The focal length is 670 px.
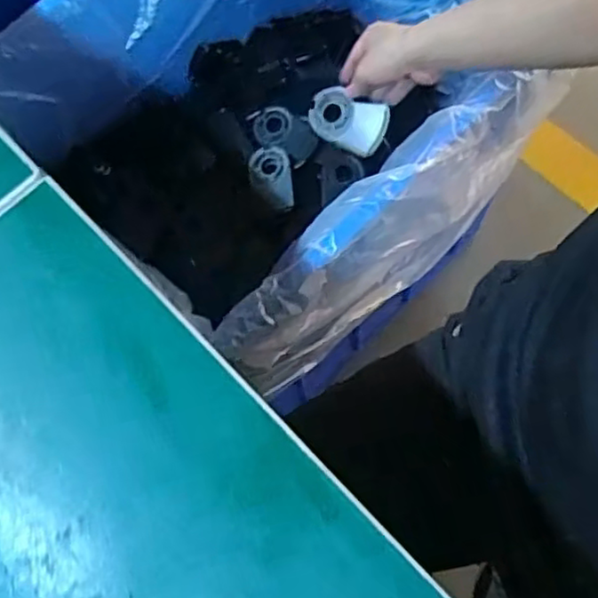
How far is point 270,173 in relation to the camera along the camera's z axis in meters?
0.829

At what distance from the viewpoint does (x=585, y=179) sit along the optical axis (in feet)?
4.233

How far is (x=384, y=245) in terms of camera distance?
0.659m

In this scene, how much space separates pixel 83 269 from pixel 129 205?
571 millimetres

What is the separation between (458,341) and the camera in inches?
20.87

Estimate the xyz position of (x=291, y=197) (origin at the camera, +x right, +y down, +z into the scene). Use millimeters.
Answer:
(-10, -126, 821)

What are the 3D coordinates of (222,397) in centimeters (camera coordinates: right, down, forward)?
(-3.0, 3.8, 26.0)

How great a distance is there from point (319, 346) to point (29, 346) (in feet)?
1.495

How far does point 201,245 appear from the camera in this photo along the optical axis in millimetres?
833

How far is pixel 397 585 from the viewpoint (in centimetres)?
23.6

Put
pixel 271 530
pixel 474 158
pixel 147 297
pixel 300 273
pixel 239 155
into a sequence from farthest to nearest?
pixel 239 155 → pixel 474 158 → pixel 300 273 → pixel 147 297 → pixel 271 530

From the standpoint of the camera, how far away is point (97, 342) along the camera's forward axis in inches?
10.70

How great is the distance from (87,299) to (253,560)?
122 millimetres

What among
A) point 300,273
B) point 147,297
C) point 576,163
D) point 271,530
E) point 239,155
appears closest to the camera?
point 271,530

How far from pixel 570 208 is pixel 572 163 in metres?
0.091

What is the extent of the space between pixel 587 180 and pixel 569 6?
0.908m

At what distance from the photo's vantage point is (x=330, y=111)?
74.0 cm

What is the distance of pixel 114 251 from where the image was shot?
0.281 metres

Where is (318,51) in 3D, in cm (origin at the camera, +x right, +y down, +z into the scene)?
(2.8, -35.2, 93.3)

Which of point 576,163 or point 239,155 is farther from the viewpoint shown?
point 576,163

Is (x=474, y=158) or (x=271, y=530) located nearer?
(x=271, y=530)

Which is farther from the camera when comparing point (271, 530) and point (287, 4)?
point (287, 4)

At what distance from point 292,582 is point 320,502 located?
29 mm
